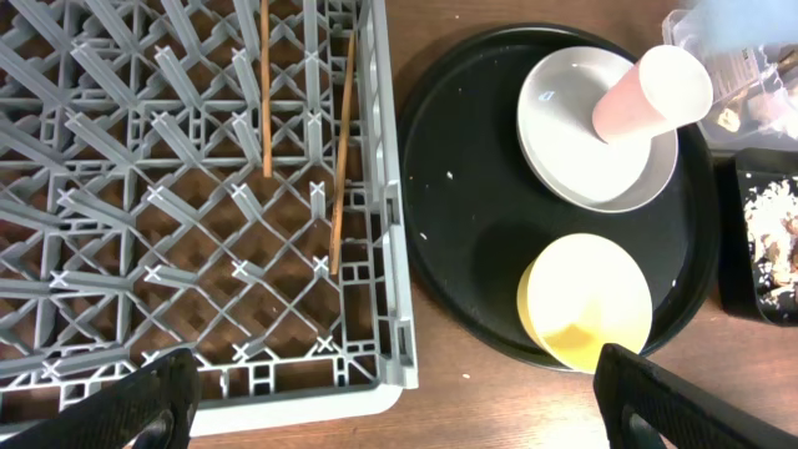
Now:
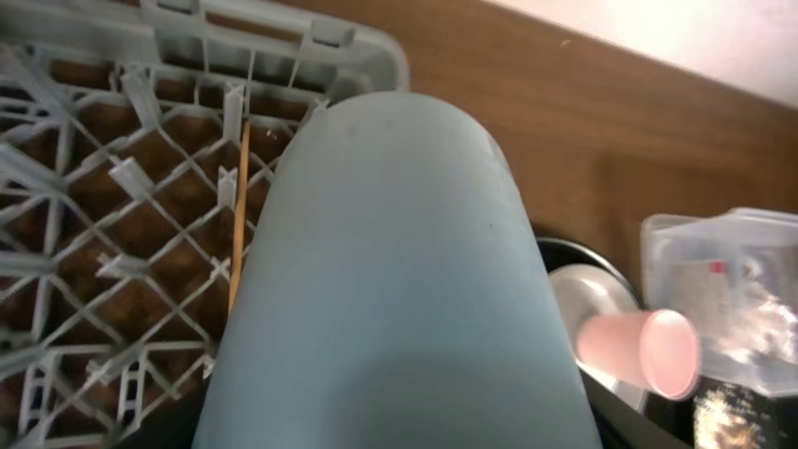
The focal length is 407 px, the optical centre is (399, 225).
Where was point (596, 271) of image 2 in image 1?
[604, 54]
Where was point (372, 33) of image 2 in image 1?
out of view
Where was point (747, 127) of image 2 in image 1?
out of view
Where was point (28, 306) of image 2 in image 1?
[125, 75]
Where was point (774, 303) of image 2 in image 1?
out of view
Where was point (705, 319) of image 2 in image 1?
[730, 77]
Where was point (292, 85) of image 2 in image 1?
out of view
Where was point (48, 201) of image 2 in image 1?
[131, 7]
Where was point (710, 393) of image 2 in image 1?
[769, 185]
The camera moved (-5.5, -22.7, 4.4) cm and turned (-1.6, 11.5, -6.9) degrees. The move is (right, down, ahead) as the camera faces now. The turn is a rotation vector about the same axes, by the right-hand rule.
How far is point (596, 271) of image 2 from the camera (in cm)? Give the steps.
Same point in image 1: (604, 54)
Lens distortion: small
Without the rotation = (604, 54) rotated by (1.6, -11.5, 6.9) degrees = (529, 74)
Shift in y = 74 - 271 = -197 px
Pixels from centre = 74 - 225 = -151 px
Depth = (focal length * move down - pixels from centre * move ahead) / shift = (407 * (-22.7) - (-151) * 4.4) / (-197) = (-9238.9 - (-664.4)) / (-197) = -8574.5 / (-197) = 43.5 cm
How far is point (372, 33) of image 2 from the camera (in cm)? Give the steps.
Same point in image 1: out of view, so can't triangulate
Estimated depth: about 27.9 cm
